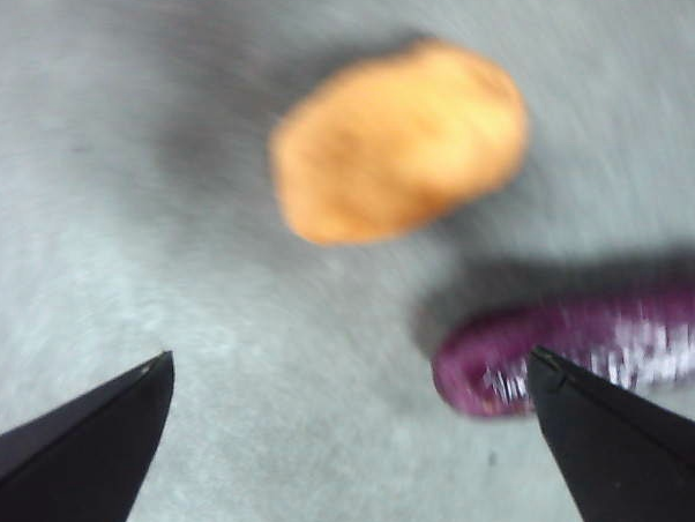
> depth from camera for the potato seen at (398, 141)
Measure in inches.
approx. 6.8in
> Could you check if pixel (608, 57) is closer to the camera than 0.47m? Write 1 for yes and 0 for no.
1
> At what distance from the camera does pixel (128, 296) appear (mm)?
approx. 269mm
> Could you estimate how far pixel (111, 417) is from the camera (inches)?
approx. 4.0in
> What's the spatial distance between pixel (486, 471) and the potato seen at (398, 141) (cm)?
approx. 14.8cm
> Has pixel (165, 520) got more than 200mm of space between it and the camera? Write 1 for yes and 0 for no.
1
